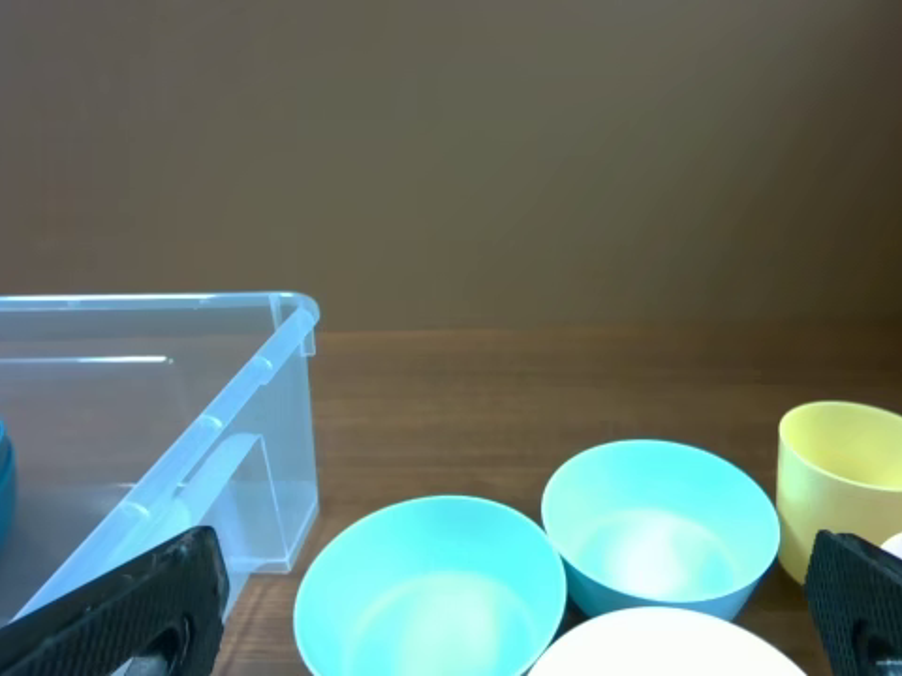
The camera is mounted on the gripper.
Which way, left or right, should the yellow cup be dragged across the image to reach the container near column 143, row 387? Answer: left
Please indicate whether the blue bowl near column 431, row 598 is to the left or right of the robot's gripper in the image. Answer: left
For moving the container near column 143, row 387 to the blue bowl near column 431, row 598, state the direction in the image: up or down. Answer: down
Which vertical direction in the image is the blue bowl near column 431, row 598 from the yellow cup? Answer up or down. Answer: down
